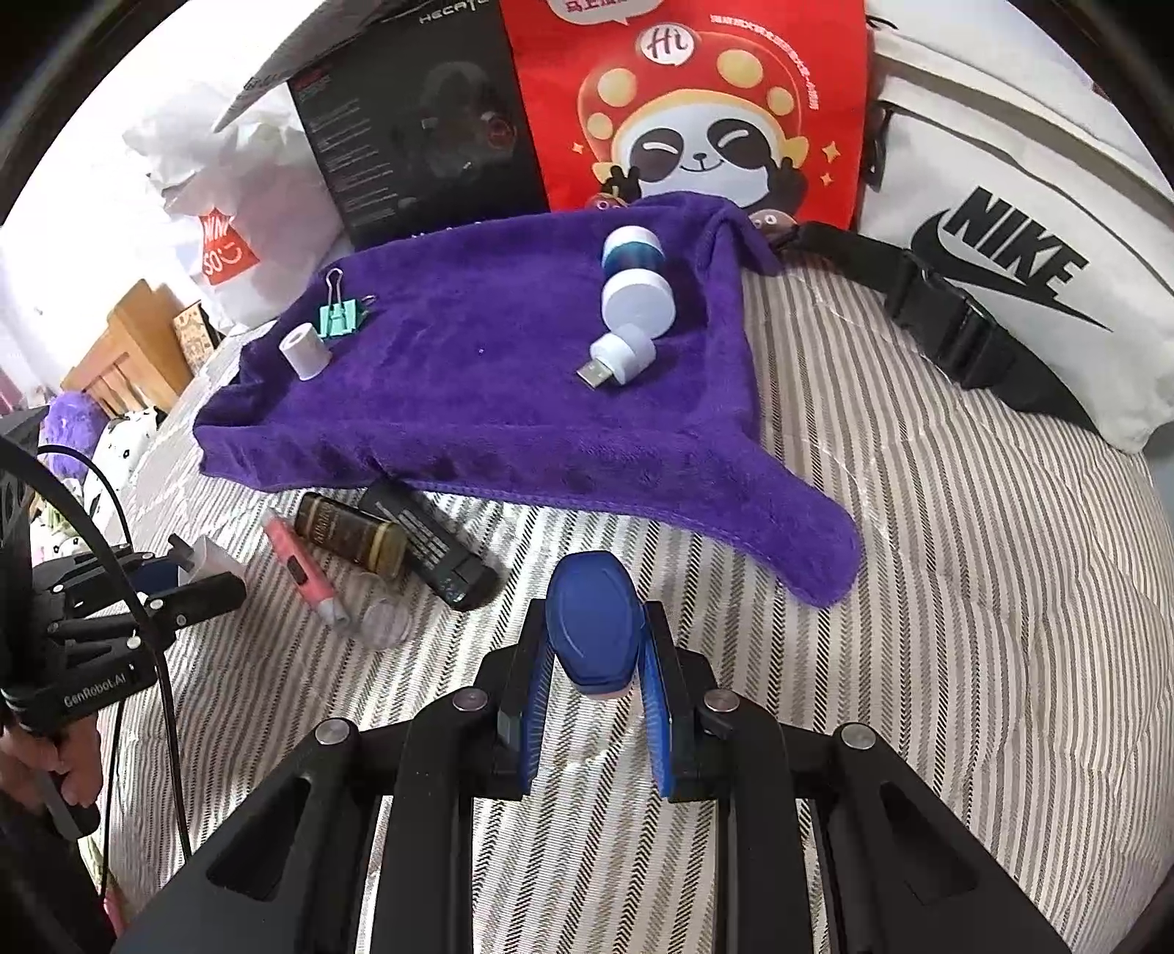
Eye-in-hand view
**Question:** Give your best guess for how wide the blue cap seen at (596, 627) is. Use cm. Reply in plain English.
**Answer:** The true width of the blue cap seen at (596, 627) is 2.2 centimeters.

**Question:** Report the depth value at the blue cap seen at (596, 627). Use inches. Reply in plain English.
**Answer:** The range from the camera to the blue cap seen at (596, 627) is 3.8 inches.

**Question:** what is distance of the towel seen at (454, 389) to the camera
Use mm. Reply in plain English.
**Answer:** The z-distance from the camera to the towel seen at (454, 389) is 223 millimeters.

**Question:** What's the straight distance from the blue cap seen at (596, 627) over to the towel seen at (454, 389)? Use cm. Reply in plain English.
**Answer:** The blue cap seen at (596, 627) and the towel seen at (454, 389) sit about 16.9 centimeters from each other.

